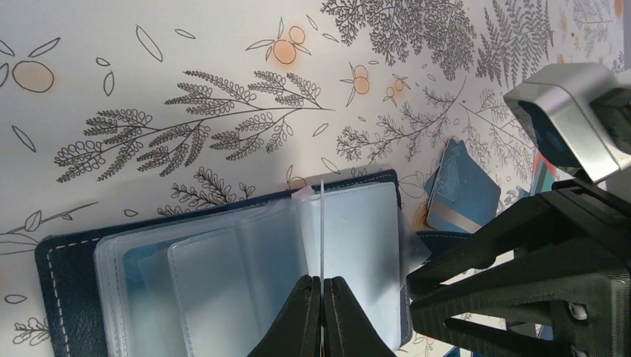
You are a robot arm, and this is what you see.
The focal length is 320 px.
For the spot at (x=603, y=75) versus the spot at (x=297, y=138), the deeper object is the spot at (x=297, y=138).
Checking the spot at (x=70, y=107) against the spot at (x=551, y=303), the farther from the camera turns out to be the spot at (x=551, y=303).
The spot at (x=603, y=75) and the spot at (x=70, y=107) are 6.9 inches apart.
